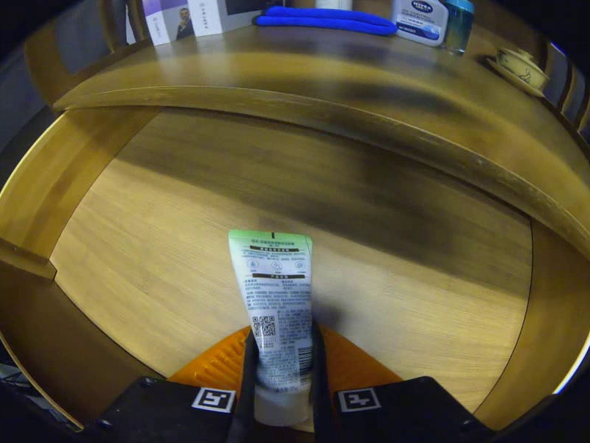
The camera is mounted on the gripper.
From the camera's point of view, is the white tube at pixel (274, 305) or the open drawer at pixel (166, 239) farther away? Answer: The more distant is the open drawer.
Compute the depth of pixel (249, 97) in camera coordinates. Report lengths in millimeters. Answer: The camera is 80 mm from pixel (249, 97).
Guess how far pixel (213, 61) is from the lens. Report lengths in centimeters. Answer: Around 10.4 cm.
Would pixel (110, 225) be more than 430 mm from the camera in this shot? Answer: no
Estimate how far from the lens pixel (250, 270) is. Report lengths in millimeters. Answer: Depth: 103 mm.
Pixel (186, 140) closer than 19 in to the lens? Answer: yes
